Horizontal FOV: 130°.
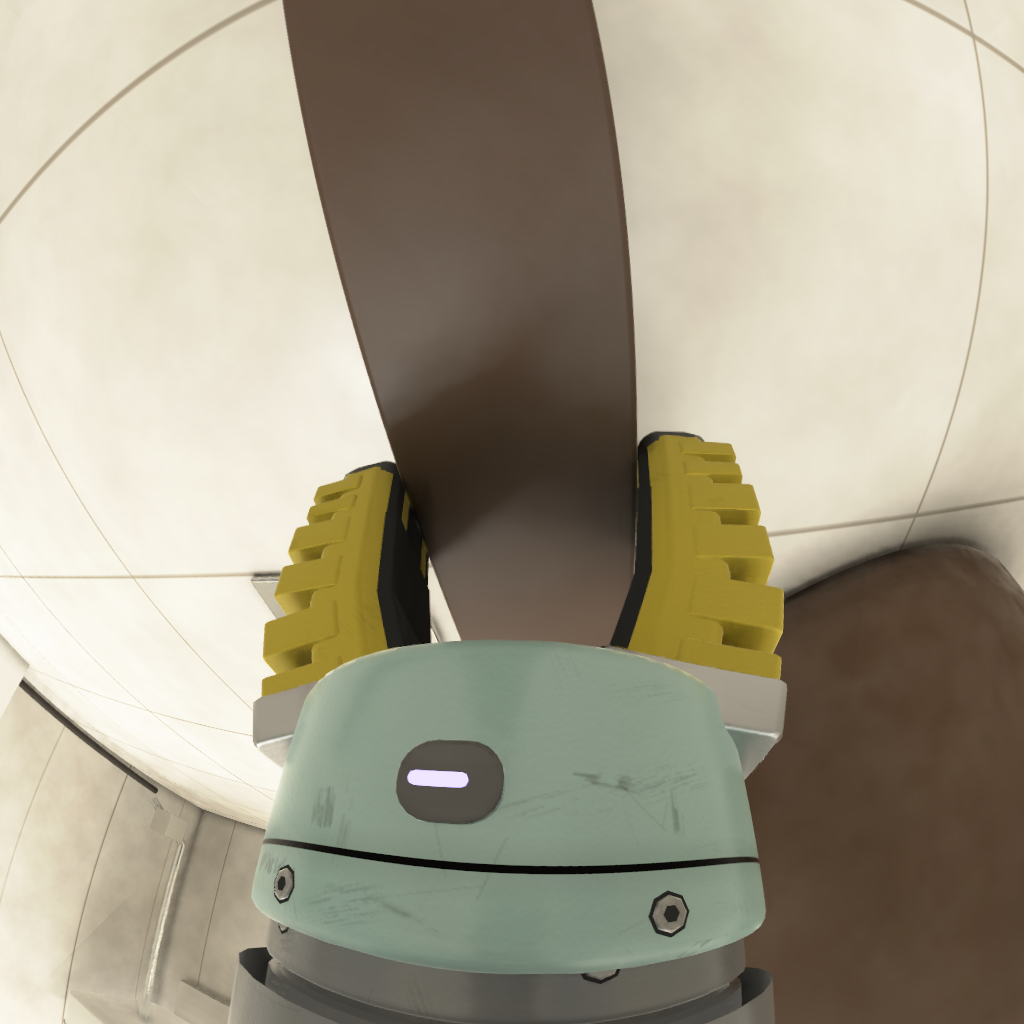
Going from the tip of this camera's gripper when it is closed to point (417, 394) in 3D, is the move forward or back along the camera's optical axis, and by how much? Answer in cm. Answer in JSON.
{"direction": "back", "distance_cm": 2.0}

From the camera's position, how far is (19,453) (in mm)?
212

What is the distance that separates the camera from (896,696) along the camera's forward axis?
0.539 feet

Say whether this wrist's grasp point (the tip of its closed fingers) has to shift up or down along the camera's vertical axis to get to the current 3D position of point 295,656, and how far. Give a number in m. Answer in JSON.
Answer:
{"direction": "down", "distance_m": 0.025}

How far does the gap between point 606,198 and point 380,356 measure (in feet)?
0.189

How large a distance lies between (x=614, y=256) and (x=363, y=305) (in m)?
0.052

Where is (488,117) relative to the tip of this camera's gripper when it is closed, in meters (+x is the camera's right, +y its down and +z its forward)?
(-0.007, -0.073, -0.057)

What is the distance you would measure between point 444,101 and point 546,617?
141 mm

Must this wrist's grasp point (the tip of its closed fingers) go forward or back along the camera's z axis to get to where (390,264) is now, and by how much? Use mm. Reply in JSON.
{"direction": "back", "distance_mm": 39}

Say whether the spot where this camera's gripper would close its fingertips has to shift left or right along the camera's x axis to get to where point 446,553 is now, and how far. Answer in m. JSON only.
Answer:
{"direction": "left", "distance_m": 0.022}

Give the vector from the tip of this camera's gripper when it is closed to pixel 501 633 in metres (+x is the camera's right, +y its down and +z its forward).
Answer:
(-0.007, 0.040, 0.032)

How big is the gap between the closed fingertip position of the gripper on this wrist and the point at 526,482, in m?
0.011

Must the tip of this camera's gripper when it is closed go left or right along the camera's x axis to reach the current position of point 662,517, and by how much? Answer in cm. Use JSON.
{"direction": "right", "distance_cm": 2.6}

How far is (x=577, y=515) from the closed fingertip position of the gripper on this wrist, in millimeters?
14

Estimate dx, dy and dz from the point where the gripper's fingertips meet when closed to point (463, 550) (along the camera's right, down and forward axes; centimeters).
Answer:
(-1.7, 1.0, 0.8)

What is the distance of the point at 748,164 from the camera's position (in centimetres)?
11.9

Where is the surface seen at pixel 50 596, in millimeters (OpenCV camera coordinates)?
(-565, 103, 340)

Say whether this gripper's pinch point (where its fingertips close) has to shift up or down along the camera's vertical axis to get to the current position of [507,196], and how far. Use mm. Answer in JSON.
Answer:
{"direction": "up", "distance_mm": 60}

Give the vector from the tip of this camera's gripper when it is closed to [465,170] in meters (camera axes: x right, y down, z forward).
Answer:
(-0.012, -0.065, -0.051)

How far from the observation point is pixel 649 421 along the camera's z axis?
0.193m
